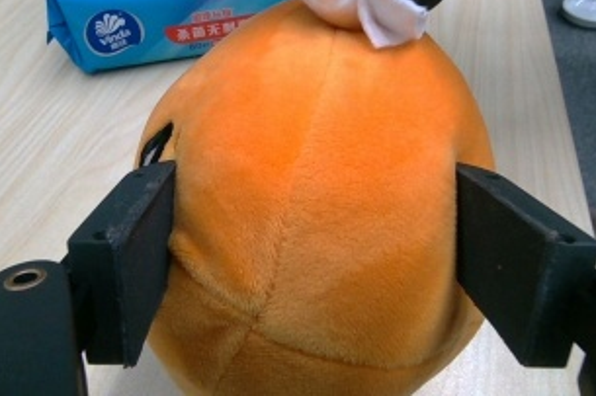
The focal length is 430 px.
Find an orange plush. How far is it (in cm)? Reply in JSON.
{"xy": [319, 307], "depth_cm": 7.2}
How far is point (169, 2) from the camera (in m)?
0.253
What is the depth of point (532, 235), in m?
0.067
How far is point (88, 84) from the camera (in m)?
0.281
